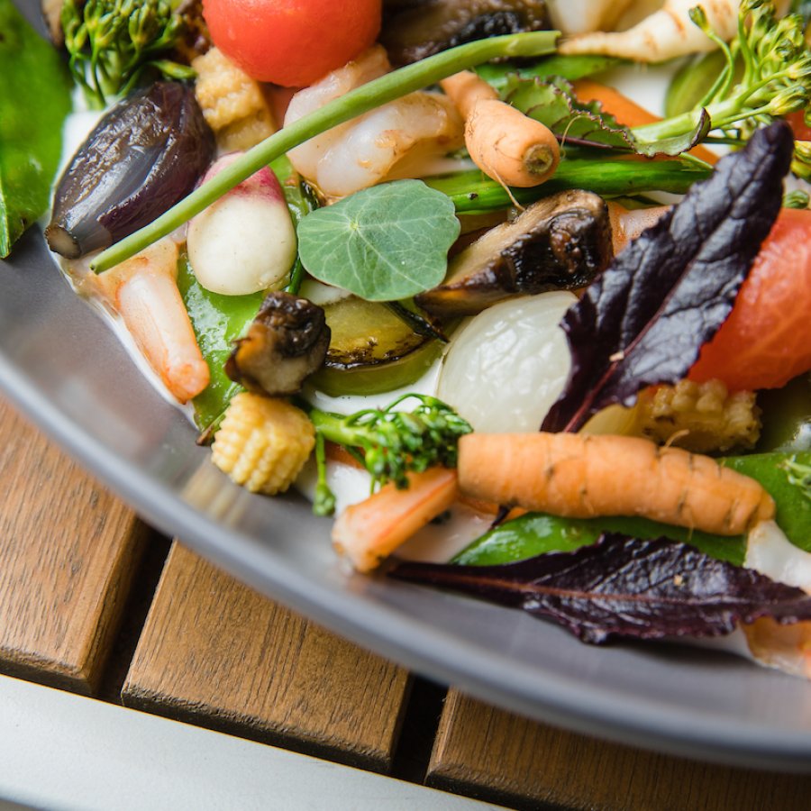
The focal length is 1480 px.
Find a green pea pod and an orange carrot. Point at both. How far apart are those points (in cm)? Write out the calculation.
Green pea pod: at (581, 534), depth ≈ 28.1 cm
Orange carrot: at (610, 481), depth ≈ 27.6 cm
Gap across the image ≈ 1.1 cm
Depth gap = 28.1 - 27.6 = 0.5 cm
Total distance = sqrt(gap across the image^2 + depth gap^2) = sqrt(1.1^2 + 0.5^2) = 1.2 cm
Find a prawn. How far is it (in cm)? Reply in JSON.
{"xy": [373, 132], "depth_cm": 31.0}
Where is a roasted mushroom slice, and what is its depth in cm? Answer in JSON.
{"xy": [528, 256], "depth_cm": 29.7}
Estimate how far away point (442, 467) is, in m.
0.28
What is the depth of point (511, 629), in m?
0.27
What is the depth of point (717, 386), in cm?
29.0
